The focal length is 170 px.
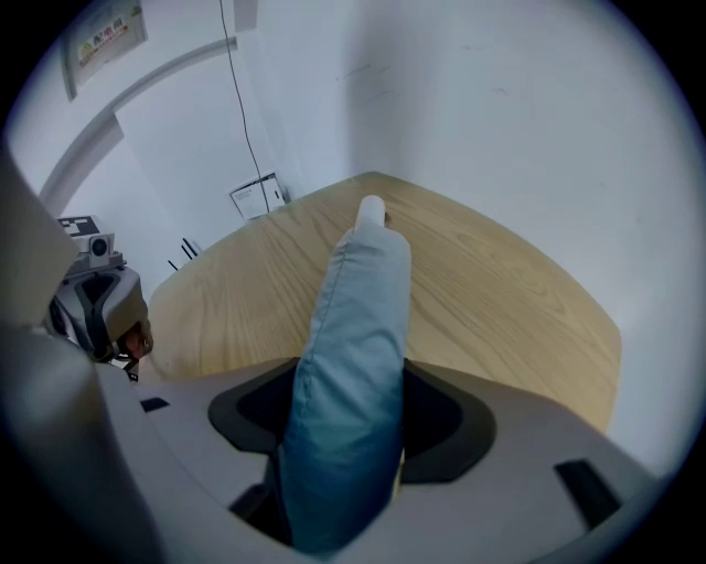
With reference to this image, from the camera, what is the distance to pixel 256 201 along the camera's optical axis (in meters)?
0.839

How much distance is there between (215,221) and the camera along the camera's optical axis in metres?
0.806

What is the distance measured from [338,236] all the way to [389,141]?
262mm

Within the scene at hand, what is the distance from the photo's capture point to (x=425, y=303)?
0.156m

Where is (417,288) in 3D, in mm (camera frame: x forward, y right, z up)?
(168, 67, -8)

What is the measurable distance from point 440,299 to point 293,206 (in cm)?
32.4

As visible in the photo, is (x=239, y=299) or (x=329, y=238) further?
(x=329, y=238)

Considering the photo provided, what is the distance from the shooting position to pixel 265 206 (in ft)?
2.889

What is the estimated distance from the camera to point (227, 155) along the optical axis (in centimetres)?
61.4

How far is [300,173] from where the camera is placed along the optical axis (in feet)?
2.252

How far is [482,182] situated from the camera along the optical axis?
202 mm

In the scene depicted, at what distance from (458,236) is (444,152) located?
0.160m

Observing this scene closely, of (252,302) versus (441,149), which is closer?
(252,302)

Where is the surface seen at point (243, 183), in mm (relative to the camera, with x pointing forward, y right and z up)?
(749, -610, 537)

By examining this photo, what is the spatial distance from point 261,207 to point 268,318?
965mm

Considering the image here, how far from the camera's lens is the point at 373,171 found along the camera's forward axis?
388 mm

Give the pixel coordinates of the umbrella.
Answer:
[356,331]

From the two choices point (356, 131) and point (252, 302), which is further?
point (356, 131)
